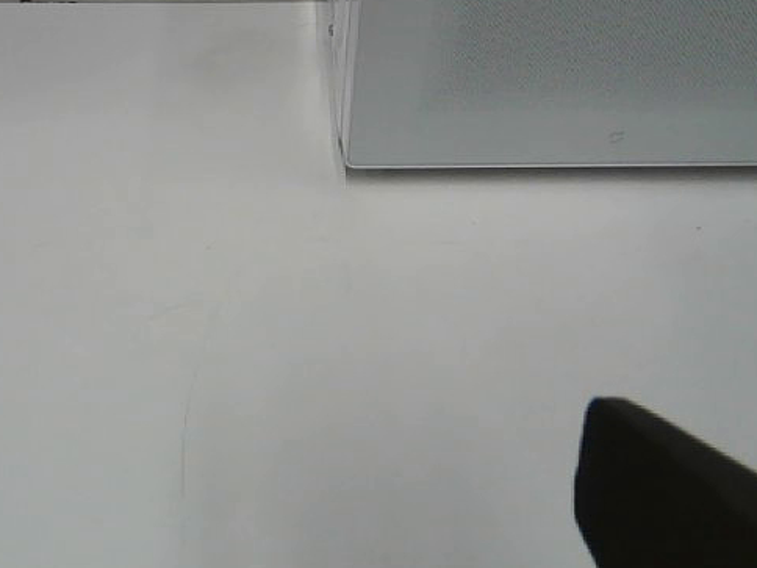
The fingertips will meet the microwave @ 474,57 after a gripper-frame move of 120 mm to the right, 41 mm up and 364 mm forward.
